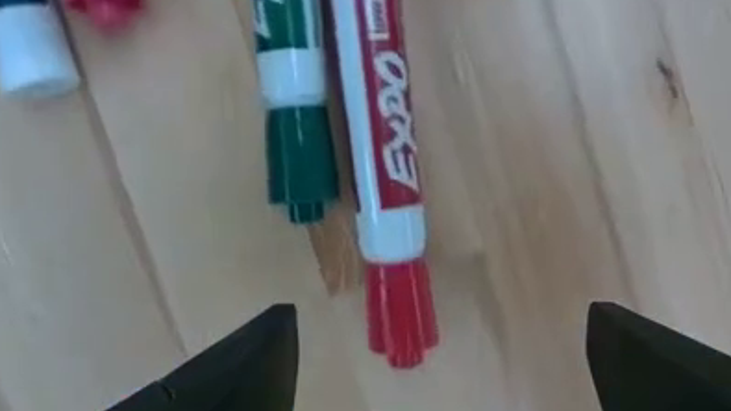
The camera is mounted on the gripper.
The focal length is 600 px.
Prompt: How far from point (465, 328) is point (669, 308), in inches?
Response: About 2.2 inches apart.

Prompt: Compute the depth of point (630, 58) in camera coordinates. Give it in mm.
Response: I'd estimate 153 millimeters.

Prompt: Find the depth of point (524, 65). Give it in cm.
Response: Point (524, 65) sits about 15.5 centimeters away.

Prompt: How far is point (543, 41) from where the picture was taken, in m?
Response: It's roughly 0.154 meters from the lens.

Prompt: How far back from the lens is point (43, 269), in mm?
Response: Looks like 168 millimeters.

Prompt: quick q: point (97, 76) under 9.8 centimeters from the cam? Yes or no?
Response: No

